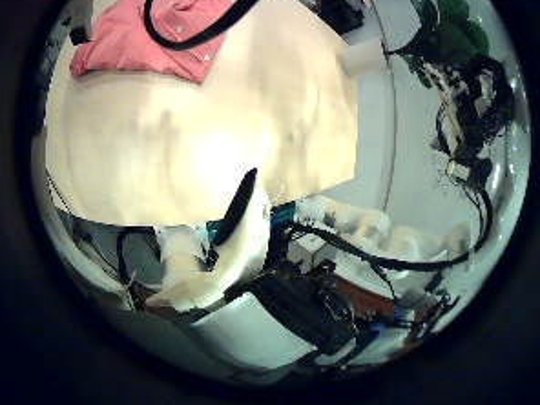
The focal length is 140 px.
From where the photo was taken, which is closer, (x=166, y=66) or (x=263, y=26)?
(x=166, y=66)

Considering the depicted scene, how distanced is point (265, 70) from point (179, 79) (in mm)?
210

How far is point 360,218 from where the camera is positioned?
0.385 m

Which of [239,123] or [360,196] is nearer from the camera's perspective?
[239,123]

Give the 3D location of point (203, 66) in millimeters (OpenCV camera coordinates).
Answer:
(-132, -222, 149)

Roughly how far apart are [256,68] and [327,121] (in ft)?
1.092

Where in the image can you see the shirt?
[146,41]

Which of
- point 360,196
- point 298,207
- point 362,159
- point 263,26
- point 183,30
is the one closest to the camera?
point 183,30

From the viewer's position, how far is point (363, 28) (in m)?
0.350

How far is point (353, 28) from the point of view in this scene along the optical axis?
0.400 metres

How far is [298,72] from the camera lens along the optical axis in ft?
0.896

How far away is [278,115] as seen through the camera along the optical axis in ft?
1.012

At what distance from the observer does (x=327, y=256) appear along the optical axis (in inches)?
54.37

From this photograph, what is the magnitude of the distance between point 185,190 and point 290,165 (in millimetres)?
288

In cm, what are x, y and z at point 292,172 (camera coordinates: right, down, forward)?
(7.0, -8.9, 41.9)

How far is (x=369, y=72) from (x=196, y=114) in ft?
2.324

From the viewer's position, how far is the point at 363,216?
379mm

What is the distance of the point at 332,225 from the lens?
0.455 meters
